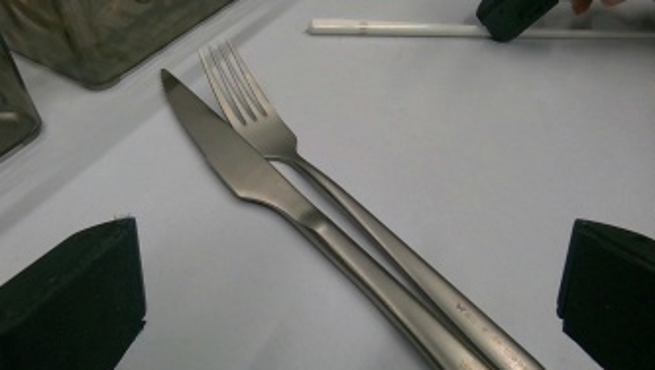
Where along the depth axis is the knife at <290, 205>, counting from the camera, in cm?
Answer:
About 17.4 cm
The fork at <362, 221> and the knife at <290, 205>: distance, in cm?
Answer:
About 3.0 cm
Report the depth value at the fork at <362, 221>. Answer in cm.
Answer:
About 17.4 cm
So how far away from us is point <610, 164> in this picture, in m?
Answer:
About 0.219 m
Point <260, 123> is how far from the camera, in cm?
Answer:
About 20.7 cm
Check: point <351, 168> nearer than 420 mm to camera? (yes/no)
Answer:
Yes
